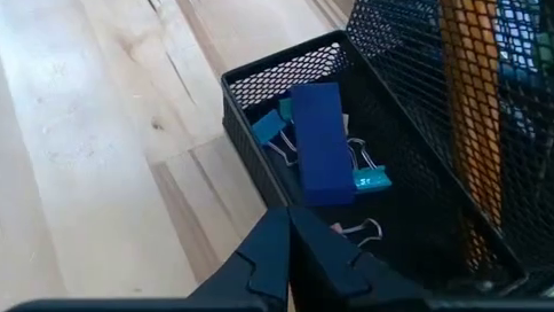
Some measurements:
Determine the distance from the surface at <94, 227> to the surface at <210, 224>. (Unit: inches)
About 1.8 in
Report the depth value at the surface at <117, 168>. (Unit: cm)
About 15.2 cm
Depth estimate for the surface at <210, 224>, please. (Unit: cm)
About 14.7 cm
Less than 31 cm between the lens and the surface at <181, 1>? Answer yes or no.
Yes
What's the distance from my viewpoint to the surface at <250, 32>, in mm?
About 188 mm
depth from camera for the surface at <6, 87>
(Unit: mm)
About 160 mm
